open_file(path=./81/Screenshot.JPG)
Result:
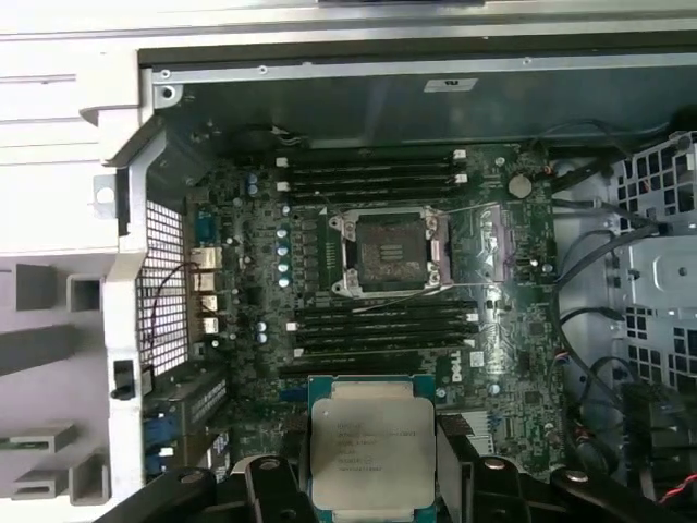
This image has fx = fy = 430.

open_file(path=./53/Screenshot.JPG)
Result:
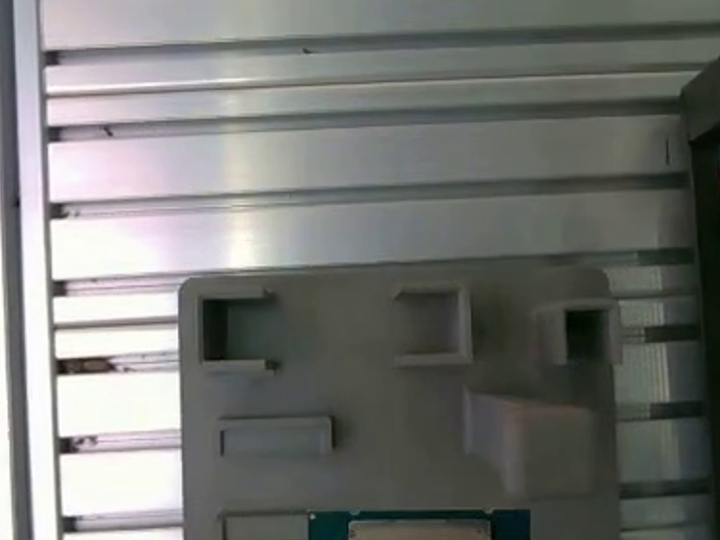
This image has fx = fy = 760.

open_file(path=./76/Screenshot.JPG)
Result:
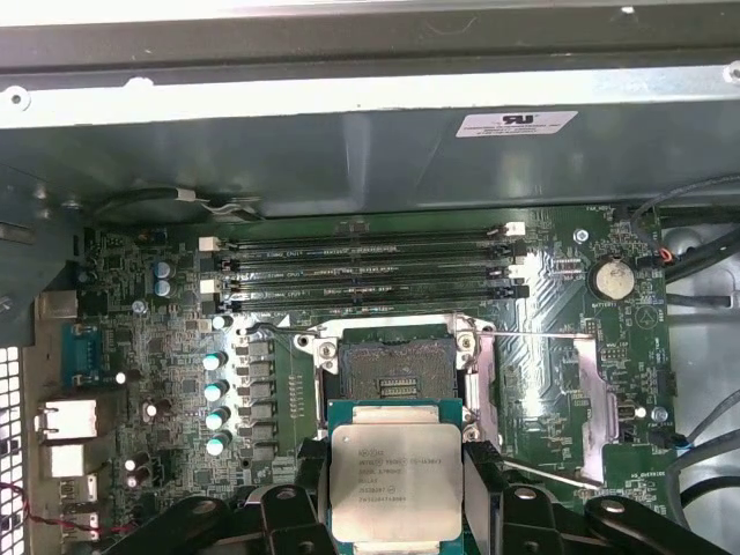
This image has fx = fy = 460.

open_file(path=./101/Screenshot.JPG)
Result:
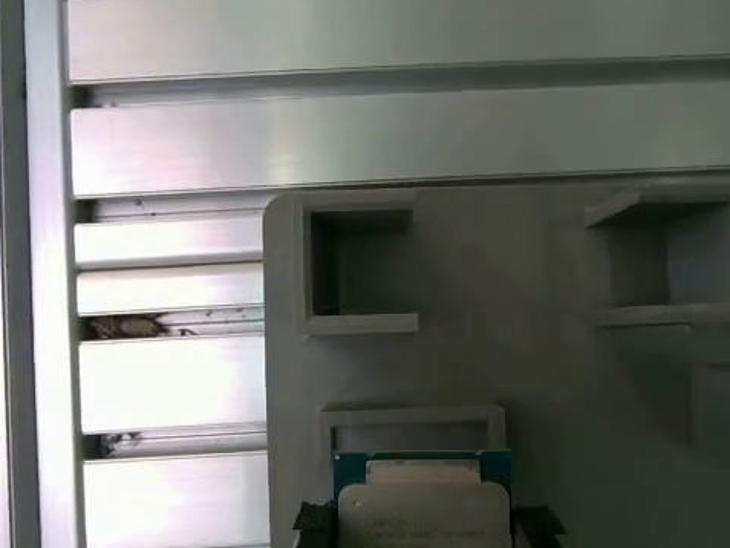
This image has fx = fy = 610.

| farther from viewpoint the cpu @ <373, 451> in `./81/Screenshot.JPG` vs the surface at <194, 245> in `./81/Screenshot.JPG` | The surface at <194, 245> in `./81/Screenshot.JPG` |
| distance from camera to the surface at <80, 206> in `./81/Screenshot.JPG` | 38.4 cm |
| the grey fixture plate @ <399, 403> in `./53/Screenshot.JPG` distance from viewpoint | 37.6 cm |
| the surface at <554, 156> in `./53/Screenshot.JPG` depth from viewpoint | 39.5 cm |
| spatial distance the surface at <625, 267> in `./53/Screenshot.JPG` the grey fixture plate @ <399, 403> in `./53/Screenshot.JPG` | 13.7 cm |
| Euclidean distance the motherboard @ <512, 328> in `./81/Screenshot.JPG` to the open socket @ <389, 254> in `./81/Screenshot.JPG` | 12.4 cm |
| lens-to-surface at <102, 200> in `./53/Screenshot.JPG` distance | 39.3 cm |
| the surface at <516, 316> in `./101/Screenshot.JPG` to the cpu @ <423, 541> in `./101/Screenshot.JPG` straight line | 8.5 cm |
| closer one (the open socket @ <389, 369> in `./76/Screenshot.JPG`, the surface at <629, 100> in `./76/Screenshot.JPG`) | The surface at <629, 100> in `./76/Screenshot.JPG` |
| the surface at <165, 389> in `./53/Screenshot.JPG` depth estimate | 38.2 cm |
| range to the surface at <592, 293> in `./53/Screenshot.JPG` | 38.2 cm |
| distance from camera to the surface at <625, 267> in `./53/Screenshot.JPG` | 39.0 cm |
